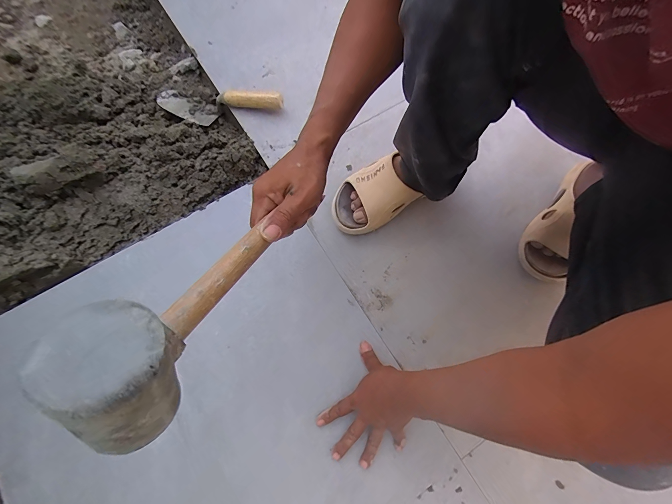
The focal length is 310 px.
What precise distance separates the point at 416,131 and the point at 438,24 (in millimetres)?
131

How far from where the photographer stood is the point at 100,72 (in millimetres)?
717

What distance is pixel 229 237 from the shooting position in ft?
1.92

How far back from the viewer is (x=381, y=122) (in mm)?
657

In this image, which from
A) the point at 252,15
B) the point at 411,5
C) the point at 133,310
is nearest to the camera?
the point at 133,310

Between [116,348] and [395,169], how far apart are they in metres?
0.47

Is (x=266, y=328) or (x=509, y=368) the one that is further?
(x=266, y=328)

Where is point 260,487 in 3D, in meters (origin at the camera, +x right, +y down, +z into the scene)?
(-0.116, 0.359, 0.471)

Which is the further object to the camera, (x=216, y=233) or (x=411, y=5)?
(x=216, y=233)

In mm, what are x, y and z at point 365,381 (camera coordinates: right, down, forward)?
(44, 192, 457)

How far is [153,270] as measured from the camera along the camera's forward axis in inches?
21.55

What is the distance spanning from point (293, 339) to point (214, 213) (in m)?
0.28

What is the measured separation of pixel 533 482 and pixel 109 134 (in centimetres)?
96.6

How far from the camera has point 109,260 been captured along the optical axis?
546mm

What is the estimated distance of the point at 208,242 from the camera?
57.7 centimetres

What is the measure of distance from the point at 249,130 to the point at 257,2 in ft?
1.21

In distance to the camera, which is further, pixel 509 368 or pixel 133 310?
pixel 509 368

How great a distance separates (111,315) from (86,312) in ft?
0.04

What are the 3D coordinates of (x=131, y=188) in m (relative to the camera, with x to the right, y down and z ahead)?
(-0.390, -0.121, 0.589)

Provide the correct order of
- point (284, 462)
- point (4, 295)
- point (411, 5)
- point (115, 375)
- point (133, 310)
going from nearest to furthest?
point (115, 375) < point (133, 310) < point (411, 5) < point (284, 462) < point (4, 295)

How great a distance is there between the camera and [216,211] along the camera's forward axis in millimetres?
582

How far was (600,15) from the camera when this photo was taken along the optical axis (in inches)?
7.41

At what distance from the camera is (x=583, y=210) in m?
0.48
